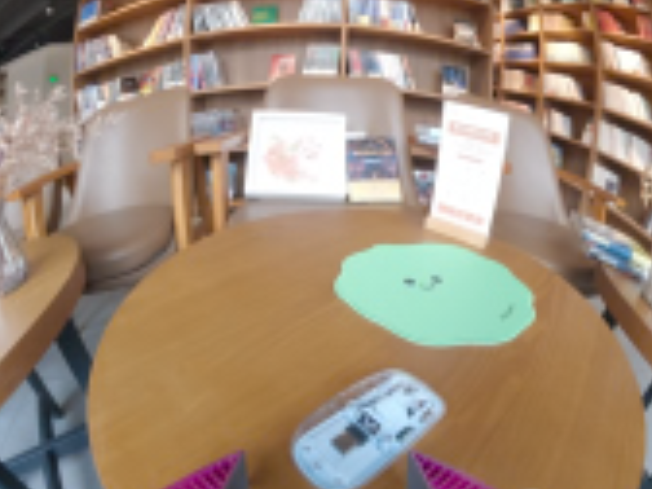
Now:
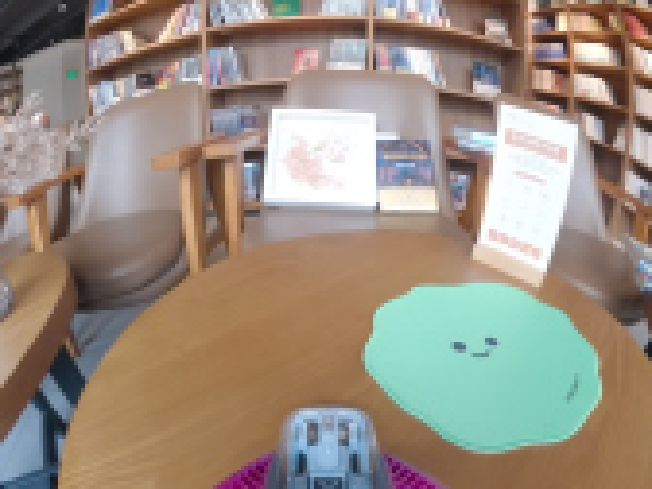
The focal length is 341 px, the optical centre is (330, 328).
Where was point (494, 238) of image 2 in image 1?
[443, 211]
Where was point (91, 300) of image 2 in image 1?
[93, 280]
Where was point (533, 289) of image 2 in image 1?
[477, 248]
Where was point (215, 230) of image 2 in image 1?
[199, 225]
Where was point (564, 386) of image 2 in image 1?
[499, 310]
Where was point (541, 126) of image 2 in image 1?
[479, 117]
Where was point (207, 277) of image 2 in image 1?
[201, 246]
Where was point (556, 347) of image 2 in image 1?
[494, 286]
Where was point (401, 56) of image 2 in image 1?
[372, 60]
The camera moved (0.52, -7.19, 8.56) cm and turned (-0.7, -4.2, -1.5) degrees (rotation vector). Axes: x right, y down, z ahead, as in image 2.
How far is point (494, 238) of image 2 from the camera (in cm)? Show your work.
In image 1: (443, 211)
Lens distortion: too large to triangulate
Depth by eye ≈ 40.8 cm
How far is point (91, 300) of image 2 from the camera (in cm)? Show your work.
In image 1: (93, 280)
Lens distortion: too large to triangulate
Depth by eye ≈ 62.8 cm
